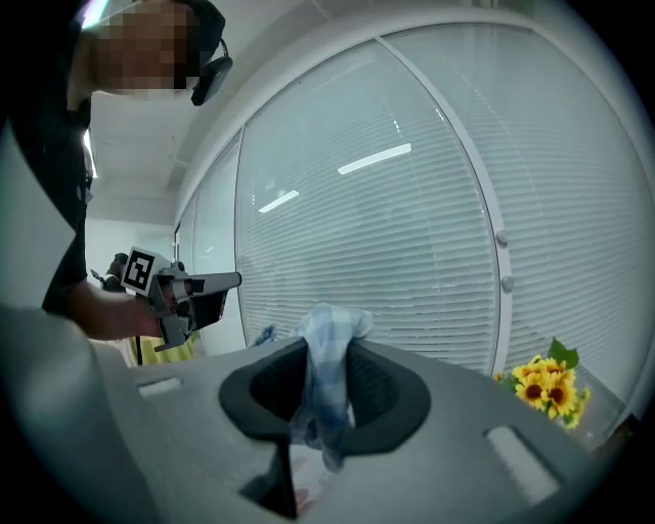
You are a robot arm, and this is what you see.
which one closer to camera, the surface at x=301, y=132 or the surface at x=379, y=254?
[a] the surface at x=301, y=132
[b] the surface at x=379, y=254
[b]
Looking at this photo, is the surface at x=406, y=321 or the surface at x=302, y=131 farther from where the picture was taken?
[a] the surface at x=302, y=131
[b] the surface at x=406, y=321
[a]
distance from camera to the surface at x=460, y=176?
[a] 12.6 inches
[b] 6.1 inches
[a]
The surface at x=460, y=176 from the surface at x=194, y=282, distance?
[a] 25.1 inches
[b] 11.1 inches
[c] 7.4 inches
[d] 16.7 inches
[a]
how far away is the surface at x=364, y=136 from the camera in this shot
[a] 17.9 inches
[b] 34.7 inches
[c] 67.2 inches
[a]
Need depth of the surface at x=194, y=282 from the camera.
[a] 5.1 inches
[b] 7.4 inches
[b]
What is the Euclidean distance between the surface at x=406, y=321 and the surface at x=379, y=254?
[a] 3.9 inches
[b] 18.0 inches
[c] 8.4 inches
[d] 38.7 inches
[c]
